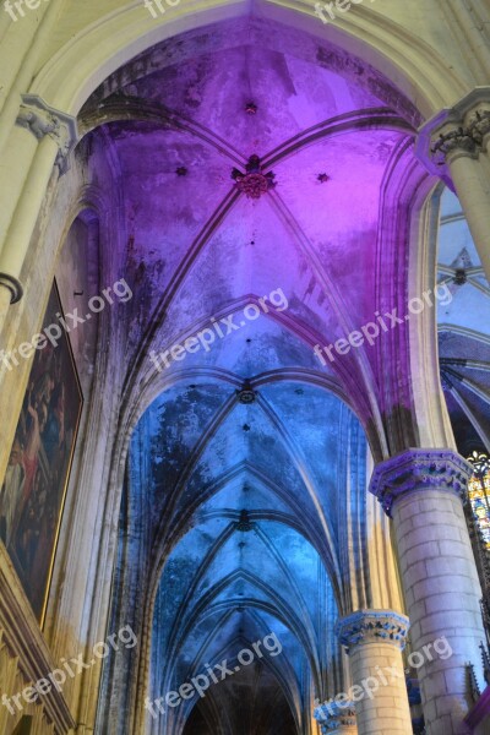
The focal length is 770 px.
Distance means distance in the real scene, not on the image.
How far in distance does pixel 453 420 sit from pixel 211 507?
6598 millimetres

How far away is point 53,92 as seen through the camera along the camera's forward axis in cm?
709

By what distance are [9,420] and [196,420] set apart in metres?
11.1

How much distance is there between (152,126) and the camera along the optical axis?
38.8ft

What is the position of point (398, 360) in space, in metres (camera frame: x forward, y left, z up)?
(12.30, -2.46, 0.11)

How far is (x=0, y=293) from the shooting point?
5676mm

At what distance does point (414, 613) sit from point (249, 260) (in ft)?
23.9

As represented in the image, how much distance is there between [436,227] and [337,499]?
7158 millimetres

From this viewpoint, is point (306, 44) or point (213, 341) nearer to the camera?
point (306, 44)

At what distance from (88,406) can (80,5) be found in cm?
537

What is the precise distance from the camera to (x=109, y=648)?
15.6 metres

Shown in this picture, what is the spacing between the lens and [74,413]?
10461 millimetres

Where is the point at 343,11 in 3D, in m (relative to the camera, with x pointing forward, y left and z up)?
(8.45, -1.08, 3.91)

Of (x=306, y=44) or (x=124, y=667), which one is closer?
(x=306, y=44)

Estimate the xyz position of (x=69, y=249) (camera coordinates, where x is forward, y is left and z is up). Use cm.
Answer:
(1040, 238, 160)

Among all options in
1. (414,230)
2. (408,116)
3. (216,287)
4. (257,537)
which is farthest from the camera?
(257,537)

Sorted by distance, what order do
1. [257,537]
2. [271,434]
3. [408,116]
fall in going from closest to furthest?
[408,116] < [271,434] < [257,537]

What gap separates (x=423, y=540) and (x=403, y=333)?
3.64 m

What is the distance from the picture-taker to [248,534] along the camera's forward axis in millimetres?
22047

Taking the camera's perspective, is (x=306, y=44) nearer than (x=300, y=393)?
Yes

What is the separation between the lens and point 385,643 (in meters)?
13.9

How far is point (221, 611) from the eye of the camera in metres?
26.0

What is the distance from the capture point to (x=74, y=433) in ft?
34.5
